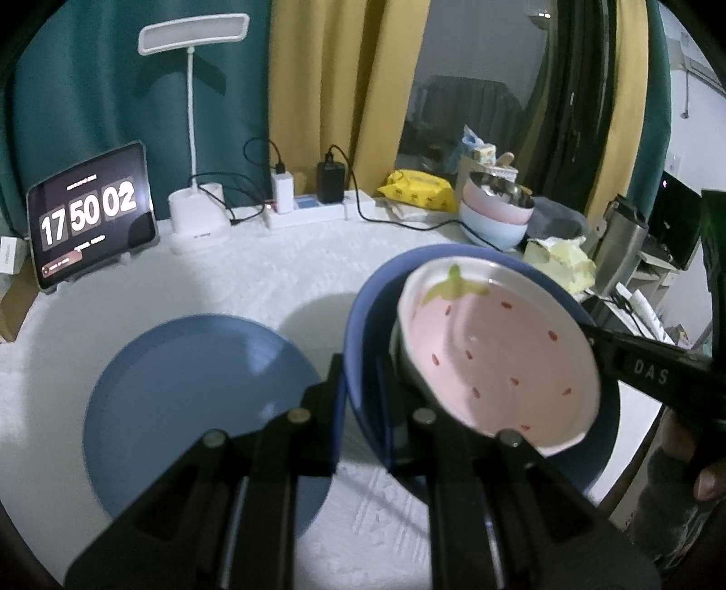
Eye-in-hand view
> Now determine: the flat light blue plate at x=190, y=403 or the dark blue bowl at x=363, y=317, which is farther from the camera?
That would be the flat light blue plate.
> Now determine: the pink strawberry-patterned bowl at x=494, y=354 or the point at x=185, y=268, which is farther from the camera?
That would be the point at x=185, y=268.
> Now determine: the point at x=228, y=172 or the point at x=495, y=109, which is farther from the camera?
That would be the point at x=495, y=109.
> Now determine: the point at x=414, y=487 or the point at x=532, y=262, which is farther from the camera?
That would be the point at x=532, y=262.
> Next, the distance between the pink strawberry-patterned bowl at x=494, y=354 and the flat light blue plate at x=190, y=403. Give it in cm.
About 22.2 centimeters.
